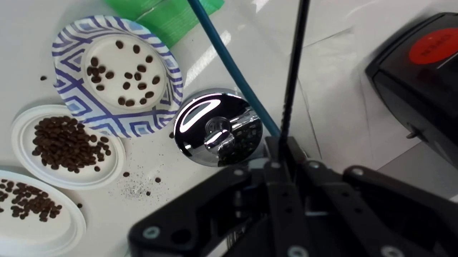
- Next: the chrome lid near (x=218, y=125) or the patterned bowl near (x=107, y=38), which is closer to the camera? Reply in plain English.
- Weighing the chrome lid near (x=218, y=125) against the patterned bowl near (x=107, y=38) for camera distance, the nearer is the patterned bowl.
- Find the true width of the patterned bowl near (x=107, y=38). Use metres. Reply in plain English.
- The estimated width of the patterned bowl near (x=107, y=38) is 0.139 metres.
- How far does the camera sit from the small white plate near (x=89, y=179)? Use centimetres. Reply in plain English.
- Measured from the camera, the small white plate near (x=89, y=179) is 41.6 centimetres away.
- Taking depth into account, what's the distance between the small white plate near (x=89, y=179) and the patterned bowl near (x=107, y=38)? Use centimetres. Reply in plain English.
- A string stretched from the small white plate near (x=89, y=179) to the patterned bowl near (x=107, y=38) would measure 22.9 centimetres.
